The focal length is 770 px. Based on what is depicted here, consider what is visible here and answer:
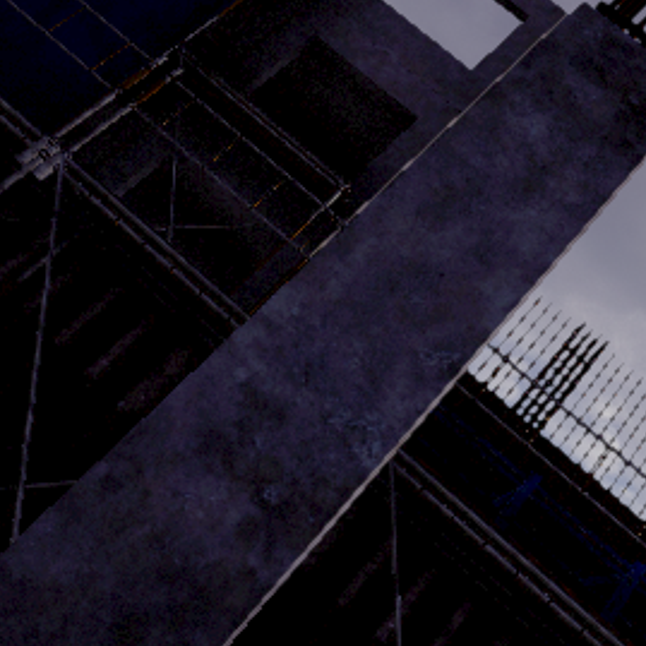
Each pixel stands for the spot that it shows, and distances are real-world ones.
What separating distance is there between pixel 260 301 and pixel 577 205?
11.5 m

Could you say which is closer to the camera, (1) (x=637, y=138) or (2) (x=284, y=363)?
(2) (x=284, y=363)

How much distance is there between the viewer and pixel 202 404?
236 cm

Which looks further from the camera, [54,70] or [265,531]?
[54,70]

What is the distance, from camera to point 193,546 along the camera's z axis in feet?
7.28

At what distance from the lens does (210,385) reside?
7.81ft

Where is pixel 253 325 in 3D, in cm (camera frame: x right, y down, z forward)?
(-20, 0, 245)

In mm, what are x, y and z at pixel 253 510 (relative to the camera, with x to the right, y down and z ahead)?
(-185, 533, 2259)

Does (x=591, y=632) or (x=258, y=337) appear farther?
(x=591, y=632)

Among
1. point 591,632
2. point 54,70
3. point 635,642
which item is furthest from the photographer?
point 54,70

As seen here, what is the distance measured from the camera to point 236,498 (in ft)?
7.44

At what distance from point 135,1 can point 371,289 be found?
43.9 feet

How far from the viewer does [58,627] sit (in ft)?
7.03

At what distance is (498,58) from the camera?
644 inches

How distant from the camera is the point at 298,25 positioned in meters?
16.3

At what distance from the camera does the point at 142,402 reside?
8.40 m

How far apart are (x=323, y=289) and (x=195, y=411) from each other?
0.55m

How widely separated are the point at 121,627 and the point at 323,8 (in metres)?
16.3

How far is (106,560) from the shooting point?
2.20 m

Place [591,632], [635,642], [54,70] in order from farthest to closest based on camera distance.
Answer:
[54,70] > [635,642] > [591,632]

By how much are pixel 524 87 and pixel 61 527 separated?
84.7 inches

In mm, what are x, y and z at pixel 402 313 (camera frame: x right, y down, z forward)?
(269, -33, 2487)

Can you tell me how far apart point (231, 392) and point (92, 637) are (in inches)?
29.0
